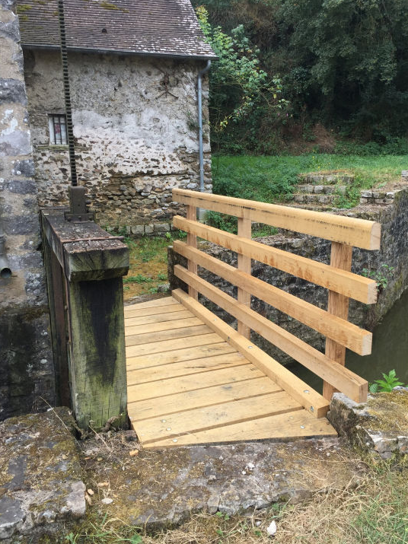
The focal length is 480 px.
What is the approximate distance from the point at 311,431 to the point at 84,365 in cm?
114

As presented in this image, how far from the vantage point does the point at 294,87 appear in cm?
2037

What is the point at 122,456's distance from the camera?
2096 mm

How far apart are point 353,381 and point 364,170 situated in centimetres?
991

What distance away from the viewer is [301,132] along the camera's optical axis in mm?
20075

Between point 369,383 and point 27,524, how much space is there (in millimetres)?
5384

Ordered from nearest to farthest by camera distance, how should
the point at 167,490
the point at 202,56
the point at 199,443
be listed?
the point at 167,490
the point at 199,443
the point at 202,56

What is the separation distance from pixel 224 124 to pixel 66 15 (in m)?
4.78

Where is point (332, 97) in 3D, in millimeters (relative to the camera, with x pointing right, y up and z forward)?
(5401, 7339, 20163)

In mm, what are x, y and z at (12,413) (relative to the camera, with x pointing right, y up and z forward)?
(-1250, -925, 3135)

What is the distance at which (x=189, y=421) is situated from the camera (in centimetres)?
247

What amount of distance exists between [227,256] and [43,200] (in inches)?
189

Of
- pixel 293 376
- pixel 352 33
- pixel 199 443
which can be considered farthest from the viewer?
pixel 352 33

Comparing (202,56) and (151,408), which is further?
(202,56)

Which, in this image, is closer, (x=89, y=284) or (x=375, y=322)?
(x=89, y=284)

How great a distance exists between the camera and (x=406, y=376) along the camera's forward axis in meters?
6.17

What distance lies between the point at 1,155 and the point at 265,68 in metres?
20.6

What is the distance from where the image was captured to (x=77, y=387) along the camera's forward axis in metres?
2.19

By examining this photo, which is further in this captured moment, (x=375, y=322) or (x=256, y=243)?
(x=375, y=322)

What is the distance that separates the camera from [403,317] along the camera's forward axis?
834cm

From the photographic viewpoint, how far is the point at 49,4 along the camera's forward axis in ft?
30.9

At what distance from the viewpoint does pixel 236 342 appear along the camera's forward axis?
3.46 meters

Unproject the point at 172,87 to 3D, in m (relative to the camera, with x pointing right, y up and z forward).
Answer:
(-0.65, 3.82, 9.89)
